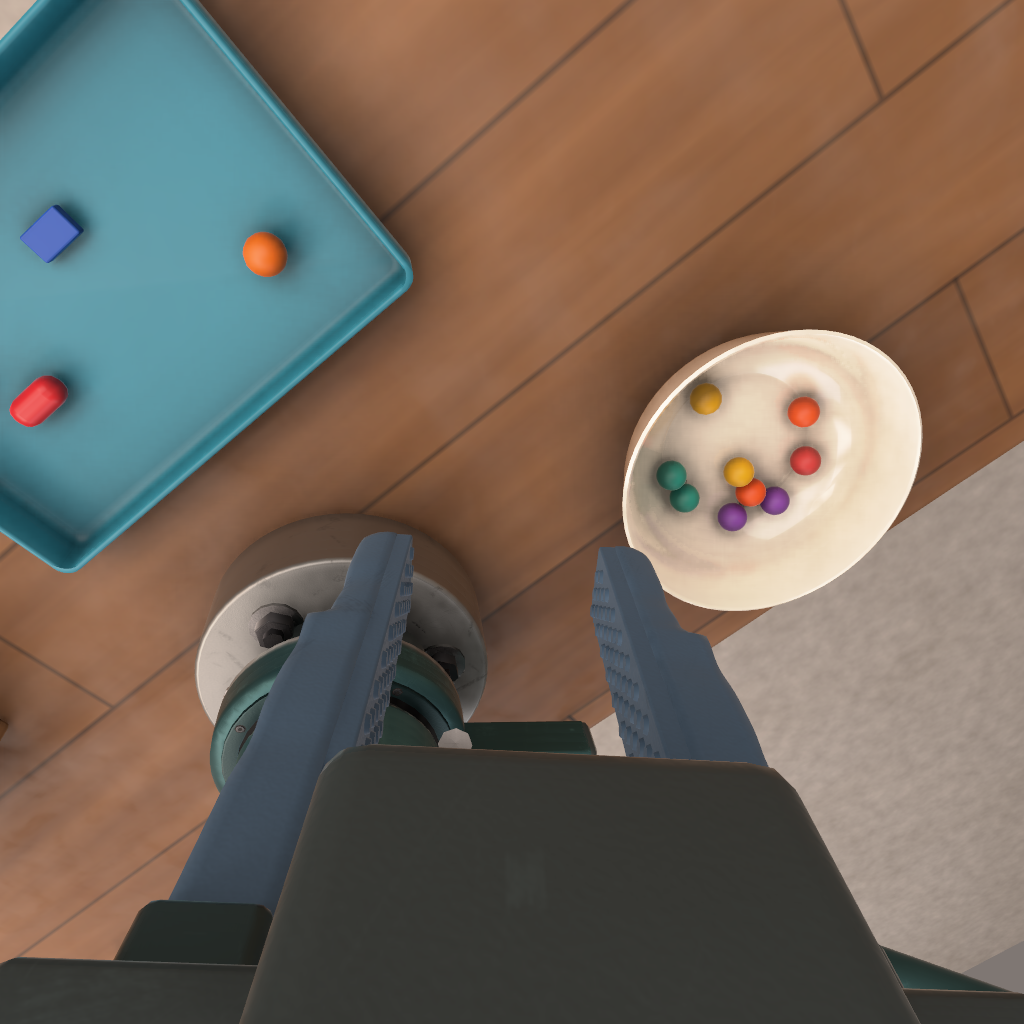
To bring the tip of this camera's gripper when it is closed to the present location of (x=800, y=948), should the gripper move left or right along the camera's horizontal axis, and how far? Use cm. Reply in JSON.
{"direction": "right", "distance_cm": 1.6}

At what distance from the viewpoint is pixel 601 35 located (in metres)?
0.304

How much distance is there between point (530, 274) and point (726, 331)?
104 mm

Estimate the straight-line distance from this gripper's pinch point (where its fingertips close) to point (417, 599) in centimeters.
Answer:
20.7

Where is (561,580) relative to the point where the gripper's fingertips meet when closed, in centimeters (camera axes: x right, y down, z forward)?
(3.0, 2.6, 26.4)

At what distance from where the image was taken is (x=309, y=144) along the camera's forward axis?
0.283 m

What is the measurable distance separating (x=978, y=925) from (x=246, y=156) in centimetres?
293.9

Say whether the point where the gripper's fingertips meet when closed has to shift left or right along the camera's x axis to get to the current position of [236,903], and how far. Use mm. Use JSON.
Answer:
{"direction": "left", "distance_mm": 24}

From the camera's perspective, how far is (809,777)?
6.084ft

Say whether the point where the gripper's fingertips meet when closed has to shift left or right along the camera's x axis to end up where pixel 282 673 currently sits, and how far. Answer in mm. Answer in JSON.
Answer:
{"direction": "left", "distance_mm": 32}

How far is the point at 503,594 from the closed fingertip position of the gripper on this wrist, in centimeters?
26.5

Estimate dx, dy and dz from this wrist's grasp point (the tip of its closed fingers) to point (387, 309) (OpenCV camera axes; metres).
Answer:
(-0.055, -0.107, 0.175)

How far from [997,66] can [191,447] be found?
0.406 m

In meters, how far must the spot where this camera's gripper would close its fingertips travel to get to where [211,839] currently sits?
0.095

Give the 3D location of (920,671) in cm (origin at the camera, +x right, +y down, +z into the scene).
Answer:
(94.4, 36.9, 172.9)

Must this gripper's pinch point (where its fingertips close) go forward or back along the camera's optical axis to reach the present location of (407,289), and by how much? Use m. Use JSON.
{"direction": "forward", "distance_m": 0.147}

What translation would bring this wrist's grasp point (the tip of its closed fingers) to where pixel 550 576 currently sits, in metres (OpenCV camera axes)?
(0.024, 0.023, 0.262)

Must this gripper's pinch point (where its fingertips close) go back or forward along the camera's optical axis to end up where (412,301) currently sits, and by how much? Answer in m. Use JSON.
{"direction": "forward", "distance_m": 0.175}

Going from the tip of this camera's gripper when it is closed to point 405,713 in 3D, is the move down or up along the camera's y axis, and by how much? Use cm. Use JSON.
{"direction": "down", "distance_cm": 7.2}

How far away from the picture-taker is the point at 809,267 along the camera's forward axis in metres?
0.364
